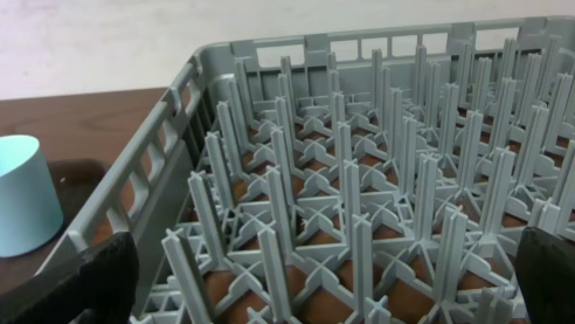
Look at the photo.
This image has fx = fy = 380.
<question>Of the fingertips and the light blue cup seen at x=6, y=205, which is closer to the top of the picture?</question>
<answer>the light blue cup seen at x=6, y=205</answer>
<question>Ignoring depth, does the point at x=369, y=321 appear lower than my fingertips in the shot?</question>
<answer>yes</answer>
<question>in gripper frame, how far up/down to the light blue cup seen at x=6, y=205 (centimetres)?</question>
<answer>down by 11.0</answer>
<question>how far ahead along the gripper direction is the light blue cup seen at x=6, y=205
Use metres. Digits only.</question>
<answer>0.168</answer>
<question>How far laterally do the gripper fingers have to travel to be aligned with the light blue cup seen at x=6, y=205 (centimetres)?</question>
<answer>left by 25.1</answer>
